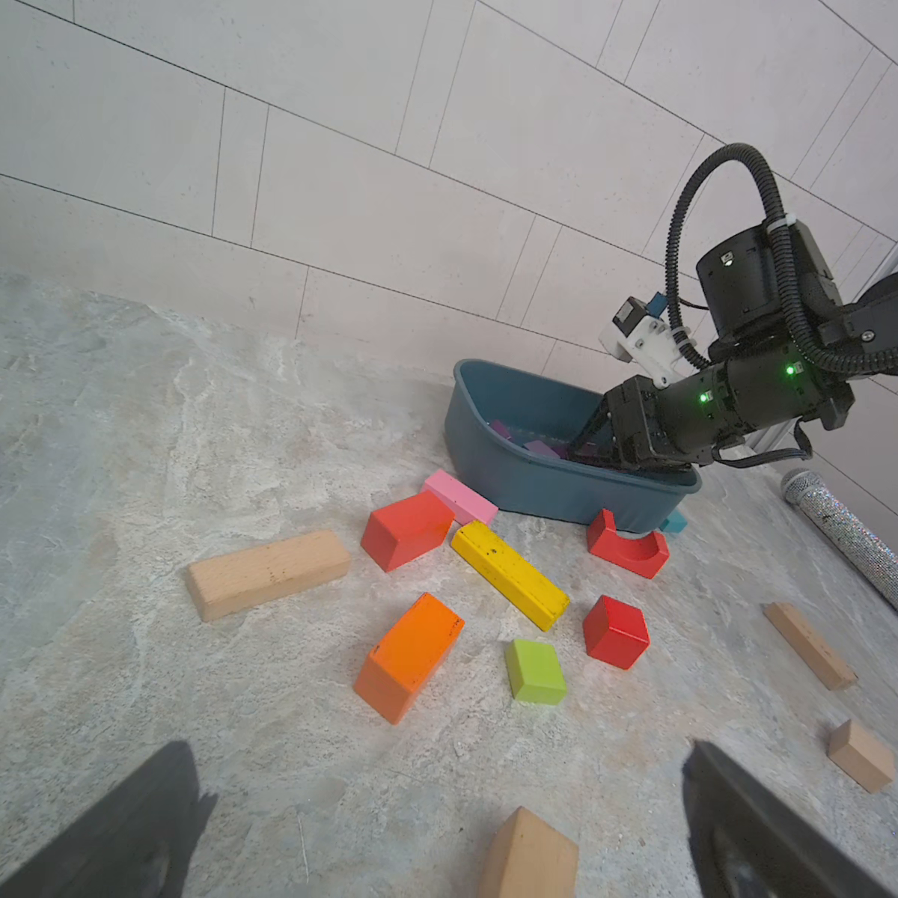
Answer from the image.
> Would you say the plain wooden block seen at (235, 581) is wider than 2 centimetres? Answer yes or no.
Yes.
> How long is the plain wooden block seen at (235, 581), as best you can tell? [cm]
Around 9.2 centimetres.
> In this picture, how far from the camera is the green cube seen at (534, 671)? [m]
Around 0.309 metres.
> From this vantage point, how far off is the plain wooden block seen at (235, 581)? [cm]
Around 28.1 centimetres.
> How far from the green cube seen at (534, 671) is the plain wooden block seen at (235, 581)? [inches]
Around 7.2 inches.
